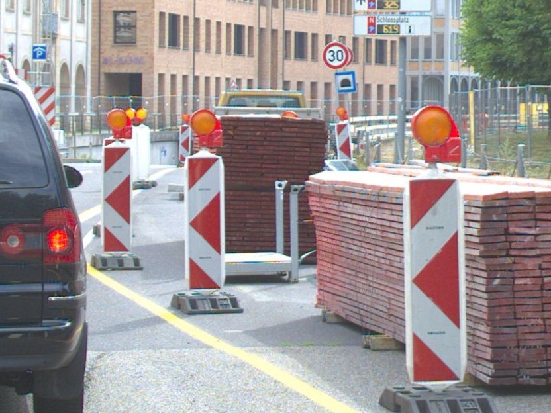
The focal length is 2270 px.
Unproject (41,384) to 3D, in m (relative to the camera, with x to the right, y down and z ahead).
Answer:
(-1.02, 0.77, 9.97)

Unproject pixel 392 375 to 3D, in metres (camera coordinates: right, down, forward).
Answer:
(0.67, 0.96, 13.02)

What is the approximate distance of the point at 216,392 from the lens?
12.2 metres

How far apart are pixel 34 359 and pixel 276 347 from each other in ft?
15.8

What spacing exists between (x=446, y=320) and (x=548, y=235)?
37.6 inches

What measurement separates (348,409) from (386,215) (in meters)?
3.40

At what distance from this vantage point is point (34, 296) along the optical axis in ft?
32.7

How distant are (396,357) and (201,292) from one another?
3.67 m

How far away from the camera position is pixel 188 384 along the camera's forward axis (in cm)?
1269

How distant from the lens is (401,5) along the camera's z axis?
2031 inches

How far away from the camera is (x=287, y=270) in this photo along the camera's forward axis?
19.9 m

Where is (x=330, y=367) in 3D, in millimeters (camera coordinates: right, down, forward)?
(321, 940, 13390)

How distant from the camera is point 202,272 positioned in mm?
17354

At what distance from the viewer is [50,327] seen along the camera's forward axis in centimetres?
987

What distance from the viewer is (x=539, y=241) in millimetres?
11892

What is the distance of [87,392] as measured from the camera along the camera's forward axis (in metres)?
10.3
